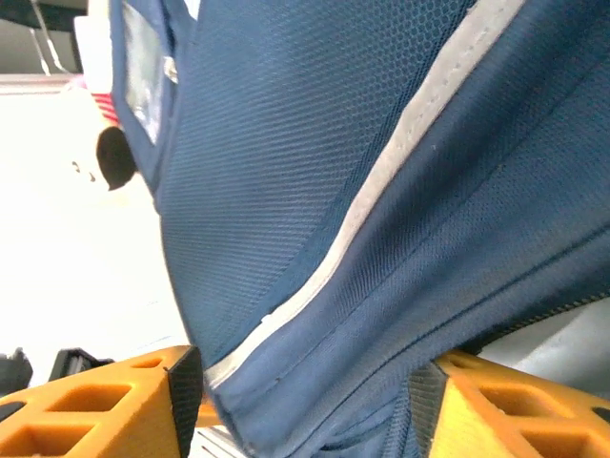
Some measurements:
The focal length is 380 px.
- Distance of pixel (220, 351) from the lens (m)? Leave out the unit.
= 0.158
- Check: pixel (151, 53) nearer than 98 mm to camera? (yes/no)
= No
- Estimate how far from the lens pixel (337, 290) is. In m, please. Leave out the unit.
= 0.111
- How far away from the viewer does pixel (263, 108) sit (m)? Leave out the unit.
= 0.127
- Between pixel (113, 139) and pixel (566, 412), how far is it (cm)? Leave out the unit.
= 59.0
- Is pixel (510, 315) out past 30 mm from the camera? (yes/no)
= Yes
